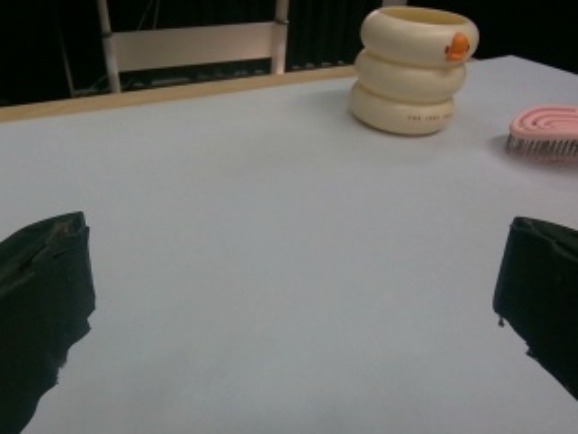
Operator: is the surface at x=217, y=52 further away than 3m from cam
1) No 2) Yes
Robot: 1) No
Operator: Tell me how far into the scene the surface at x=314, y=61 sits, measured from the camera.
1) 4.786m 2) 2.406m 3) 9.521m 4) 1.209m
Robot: 2) 2.406m
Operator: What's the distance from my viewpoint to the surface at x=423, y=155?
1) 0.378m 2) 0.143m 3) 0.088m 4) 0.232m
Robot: 1) 0.378m
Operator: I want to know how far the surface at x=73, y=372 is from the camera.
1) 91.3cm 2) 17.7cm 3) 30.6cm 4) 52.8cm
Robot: 2) 17.7cm
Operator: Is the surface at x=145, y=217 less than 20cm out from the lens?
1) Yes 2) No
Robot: 2) No
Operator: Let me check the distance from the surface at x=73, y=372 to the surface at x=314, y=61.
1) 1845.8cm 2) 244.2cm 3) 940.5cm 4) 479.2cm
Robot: 2) 244.2cm
